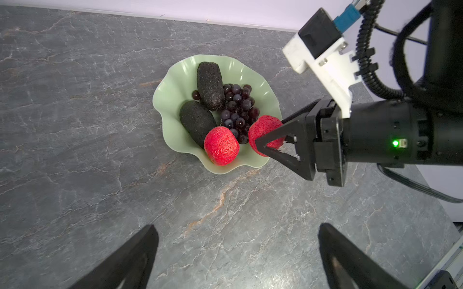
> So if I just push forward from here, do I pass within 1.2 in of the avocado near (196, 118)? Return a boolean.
false
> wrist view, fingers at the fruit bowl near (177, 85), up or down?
up
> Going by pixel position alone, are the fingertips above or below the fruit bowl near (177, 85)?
below
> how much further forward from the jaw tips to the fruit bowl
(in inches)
9.6 in
